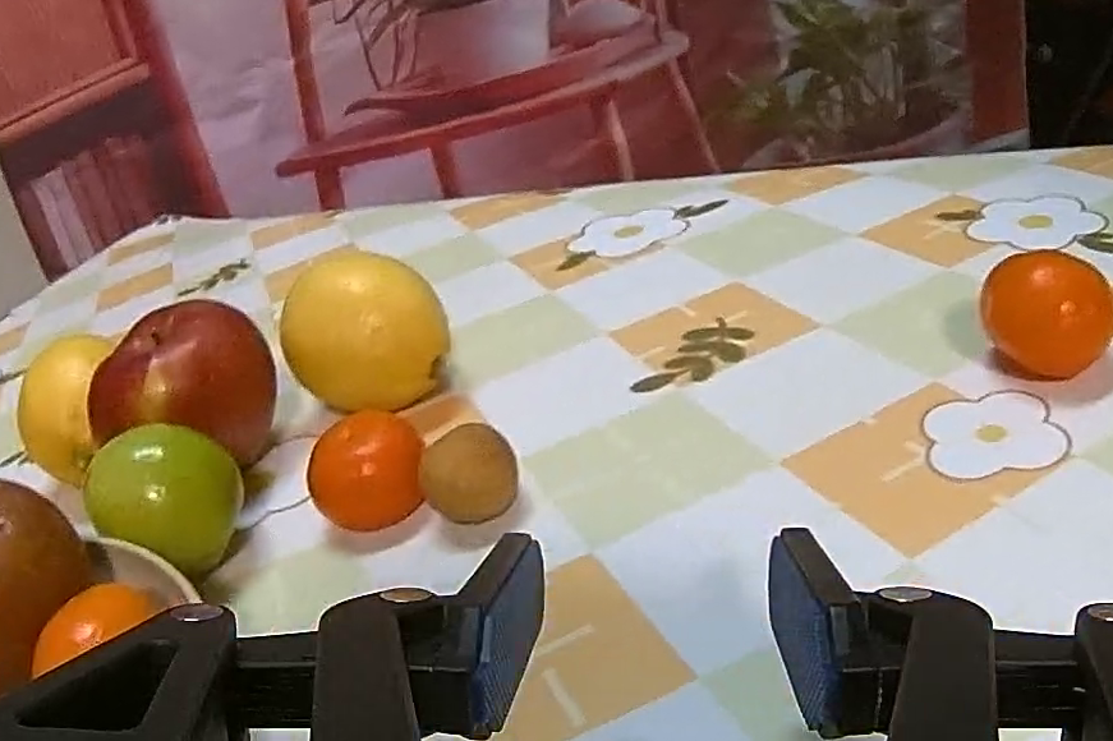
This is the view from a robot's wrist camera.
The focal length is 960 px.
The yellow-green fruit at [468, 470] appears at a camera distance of 0.248m.
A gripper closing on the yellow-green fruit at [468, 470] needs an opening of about 0.027m.
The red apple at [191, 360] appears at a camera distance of 0.279m.
